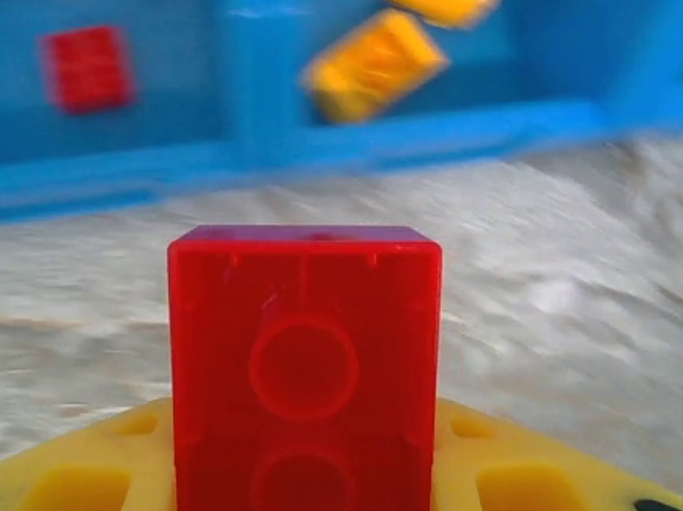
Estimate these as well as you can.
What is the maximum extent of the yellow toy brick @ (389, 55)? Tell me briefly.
Looks like 61 mm.
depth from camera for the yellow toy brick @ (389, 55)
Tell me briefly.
Maybe 282 mm.
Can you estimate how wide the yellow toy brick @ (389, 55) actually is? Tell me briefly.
36 mm
